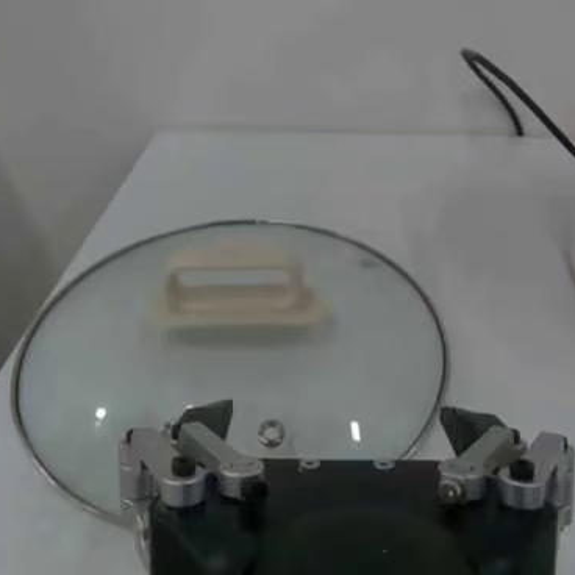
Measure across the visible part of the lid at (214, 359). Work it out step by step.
True size ≈ 28.0 cm
Edge pixels: (13, 402), (435, 313)
Size in the image = √((435 - 13)² + (402 - 313)²) = 431 px
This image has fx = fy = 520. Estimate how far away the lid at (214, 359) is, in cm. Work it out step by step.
Depth = focal length · true size / size in the image = 520 · 28.0 / 431 = 33.8 cm
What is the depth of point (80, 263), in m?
0.418
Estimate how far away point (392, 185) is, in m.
0.534
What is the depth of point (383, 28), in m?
0.568
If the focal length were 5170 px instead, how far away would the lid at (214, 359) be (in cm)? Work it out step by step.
Depth = focal length · true size / size in the image = 5170 · 28.0 / 431 = 335.9 cm
